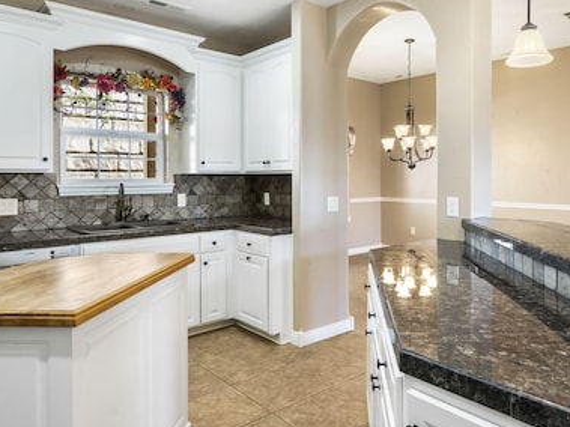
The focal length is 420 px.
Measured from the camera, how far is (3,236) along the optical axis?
10.3 ft

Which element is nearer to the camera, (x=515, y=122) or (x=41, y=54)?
(x=41, y=54)

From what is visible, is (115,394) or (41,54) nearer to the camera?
(115,394)

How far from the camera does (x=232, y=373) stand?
3071mm

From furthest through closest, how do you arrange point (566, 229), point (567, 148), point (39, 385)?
point (567, 148), point (566, 229), point (39, 385)

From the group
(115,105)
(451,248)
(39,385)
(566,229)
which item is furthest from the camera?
(115,105)

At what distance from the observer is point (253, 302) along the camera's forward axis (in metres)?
3.67

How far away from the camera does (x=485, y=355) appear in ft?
3.24

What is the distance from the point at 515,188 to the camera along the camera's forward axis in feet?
18.3

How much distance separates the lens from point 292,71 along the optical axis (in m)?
3.40

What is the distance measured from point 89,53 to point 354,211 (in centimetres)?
446

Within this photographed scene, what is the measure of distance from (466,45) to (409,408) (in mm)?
2146

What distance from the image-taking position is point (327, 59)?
3409mm

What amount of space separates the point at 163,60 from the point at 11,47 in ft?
3.93

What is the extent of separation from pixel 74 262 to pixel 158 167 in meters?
2.03

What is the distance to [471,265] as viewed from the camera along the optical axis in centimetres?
198

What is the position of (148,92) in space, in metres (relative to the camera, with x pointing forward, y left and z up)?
(3.86, 1.21, 1.10)

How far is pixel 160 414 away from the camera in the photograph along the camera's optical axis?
195 cm

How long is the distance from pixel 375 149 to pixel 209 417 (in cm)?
550

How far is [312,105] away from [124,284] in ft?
7.25

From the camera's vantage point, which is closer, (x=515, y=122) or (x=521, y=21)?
(x=521, y=21)

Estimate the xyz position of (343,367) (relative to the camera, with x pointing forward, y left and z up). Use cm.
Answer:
(307, -44, -108)

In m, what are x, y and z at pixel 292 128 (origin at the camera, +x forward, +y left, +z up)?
(3.44, -0.08, 0.71)
